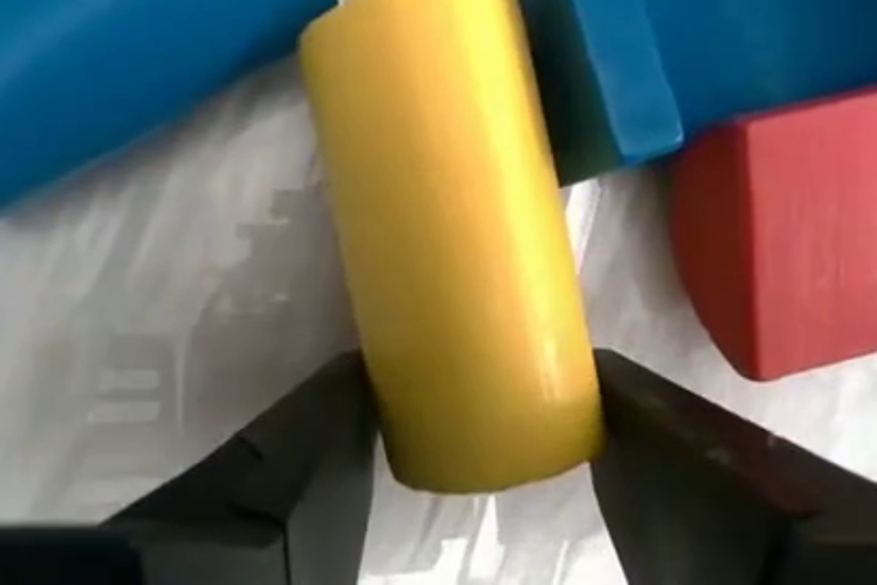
### Hey, quick one: is the yellow cylinder block at x=447, y=202 or the blue cylinder at x=39, y=54 closer to the gripper's fingertips?
1) the blue cylinder 2) the yellow cylinder block
2) the yellow cylinder block

### Which lateral direction should the end effector move to get clear of the red block at x=811, y=221?
1) left 2) right
1) left

### Down or up — which way should the gripper shift in the frame to approach the red block at x=811, y=221?
1) down 2) up
2) up

